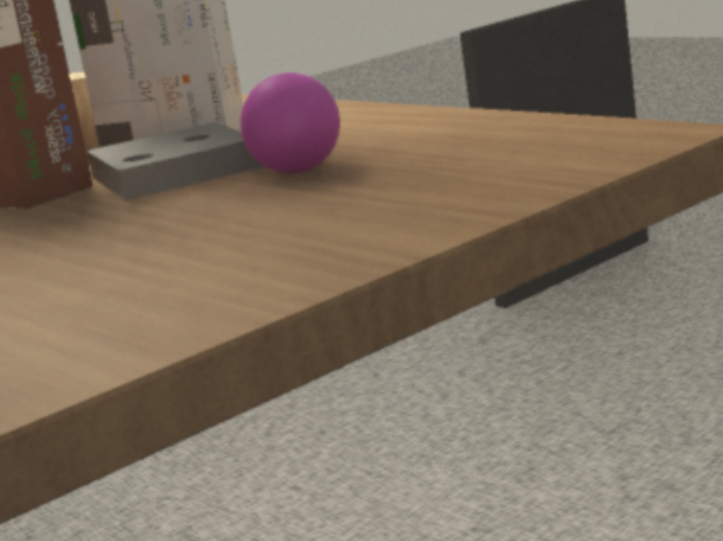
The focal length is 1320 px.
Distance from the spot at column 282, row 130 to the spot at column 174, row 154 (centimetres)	8.0
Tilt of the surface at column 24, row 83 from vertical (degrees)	0
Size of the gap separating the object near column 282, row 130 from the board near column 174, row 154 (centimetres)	0.7
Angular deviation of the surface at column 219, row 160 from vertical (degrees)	0
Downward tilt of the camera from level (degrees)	17
